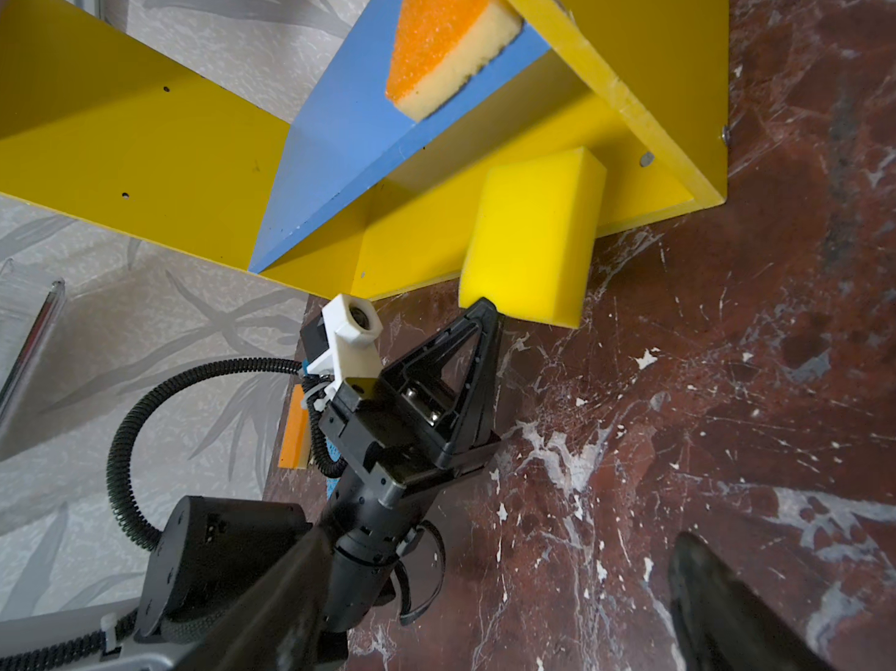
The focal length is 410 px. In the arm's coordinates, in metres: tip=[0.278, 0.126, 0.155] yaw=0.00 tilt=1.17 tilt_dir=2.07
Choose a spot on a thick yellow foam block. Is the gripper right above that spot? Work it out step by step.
Thick yellow foam block: at (527, 263)
Where the gripper would land: (738, 543)
Offset right in the picture ≈ -0.045 m
Offset up in the picture ≈ 0.127 m
Picture right, in the arm's axes = (cos(yaw), sin(yaw)) = (cos(0.00), sin(0.00)) = (1.000, 0.000)
Picture up, in the arm's axes = (-sin(yaw), cos(yaw)) = (0.000, 1.000)
Move = offset right × picture right + offset up × picture up = -0.045 × (1.000, 0.000) + 0.127 × (0.000, 1.000) = (-0.045, 0.127) m
Goal = tip + move = (0.278, 0.126) + (-0.045, 0.127) = (0.233, 0.253) m
Length of the move = √((-0.045)² + 0.127²) = 0.135 m
Lined up (within 0.02 m)? 0.135 ≥ 0.02, so no
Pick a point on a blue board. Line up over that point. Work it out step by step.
Blue board: at (352, 139)
Where the gripper would land: (738, 543)
Offset right in the picture ≈ -0.136 m
Offset up in the picture ≈ 0.238 m
Picture right, in the arm's axes = (cos(yaw), sin(yaw)) = (cos(0.00), sin(0.00)) = (1.000, 0.000)
Picture up, in the arm's axes = (-sin(yaw), cos(yaw)) = (0.000, 1.000)
Move = offset right × picture right + offset up × picture up = -0.136 × (1.000, 0.000) + 0.238 × (0.000, 1.000) = (-0.136, 0.238) m
Goal = tip + move = (0.278, 0.126) + (-0.136, 0.238) = (0.142, 0.364) m
Length of the move = √((-0.136)² + 0.238²) = 0.274 m
Lined up already (within 0.02 m)? 0.274 ≥ 0.02, so no
